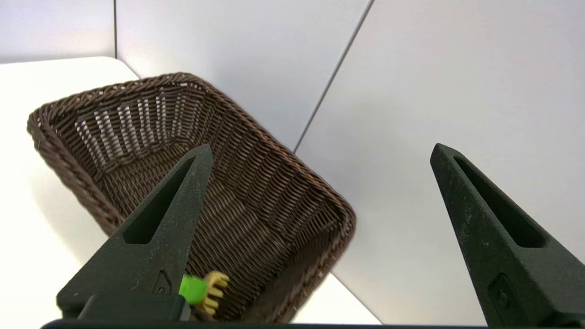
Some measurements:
**How much farther into the scene does the point at (398, 252) lie than the point at (512, 279)?**
9.5 inches

**Would you say the point at (299, 273) or the point at (272, 259) is farther from the camera?**
The point at (272, 259)

**Estimate the distance from the camera to the point at (256, 81).**
13.6 inches

